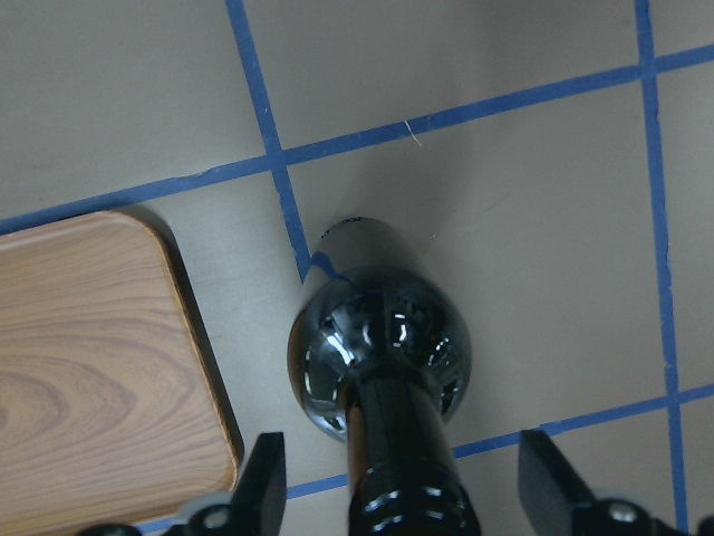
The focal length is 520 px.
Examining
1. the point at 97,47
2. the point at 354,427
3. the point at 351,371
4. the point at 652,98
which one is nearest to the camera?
the point at 354,427

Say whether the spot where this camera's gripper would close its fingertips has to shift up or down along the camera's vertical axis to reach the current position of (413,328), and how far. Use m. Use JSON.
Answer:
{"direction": "up", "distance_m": 0.037}

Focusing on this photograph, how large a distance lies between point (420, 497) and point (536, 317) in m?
0.281

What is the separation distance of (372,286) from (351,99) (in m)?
0.173

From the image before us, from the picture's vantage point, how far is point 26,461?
0.372 metres

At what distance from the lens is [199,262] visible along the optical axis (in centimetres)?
34.3

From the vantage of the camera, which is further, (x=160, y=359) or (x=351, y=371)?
(x=160, y=359)

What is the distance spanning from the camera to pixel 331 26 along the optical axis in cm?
31.1

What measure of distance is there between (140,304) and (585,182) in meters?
0.307

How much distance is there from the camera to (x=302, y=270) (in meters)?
0.349

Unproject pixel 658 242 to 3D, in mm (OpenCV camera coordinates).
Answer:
(206, -19, 357)

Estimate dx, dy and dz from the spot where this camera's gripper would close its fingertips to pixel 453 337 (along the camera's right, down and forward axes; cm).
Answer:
(2.2, -3.2, 3.1)

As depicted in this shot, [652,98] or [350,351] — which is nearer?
[350,351]

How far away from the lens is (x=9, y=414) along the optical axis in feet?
1.187

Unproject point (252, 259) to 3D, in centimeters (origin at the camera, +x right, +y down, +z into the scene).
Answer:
(-7.2, -0.7, 34.5)

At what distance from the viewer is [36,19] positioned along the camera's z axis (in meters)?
0.302

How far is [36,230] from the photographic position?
1.085 feet

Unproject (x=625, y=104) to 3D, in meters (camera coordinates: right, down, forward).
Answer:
(0.170, -0.106, 0.332)

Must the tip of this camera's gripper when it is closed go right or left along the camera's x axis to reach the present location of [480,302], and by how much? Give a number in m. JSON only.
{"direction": "right", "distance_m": 0.071}

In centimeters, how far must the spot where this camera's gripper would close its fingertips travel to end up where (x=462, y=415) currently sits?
23.7

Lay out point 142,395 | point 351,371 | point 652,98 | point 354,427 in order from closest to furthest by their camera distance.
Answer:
point 354,427
point 351,371
point 652,98
point 142,395

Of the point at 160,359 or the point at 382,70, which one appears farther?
the point at 160,359

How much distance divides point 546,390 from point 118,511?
0.331 m

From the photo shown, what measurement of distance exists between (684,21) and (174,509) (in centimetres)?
48.3

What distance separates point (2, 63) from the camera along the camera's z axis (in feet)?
1.006

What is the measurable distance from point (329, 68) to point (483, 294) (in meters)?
0.180

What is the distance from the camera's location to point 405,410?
14.2 centimetres
